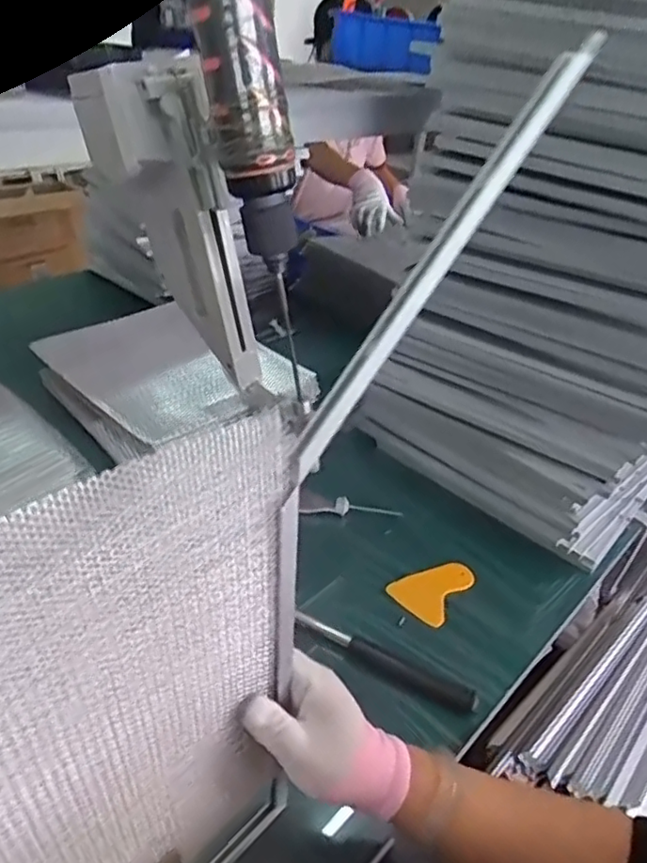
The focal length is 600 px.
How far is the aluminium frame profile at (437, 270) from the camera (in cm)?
31.3
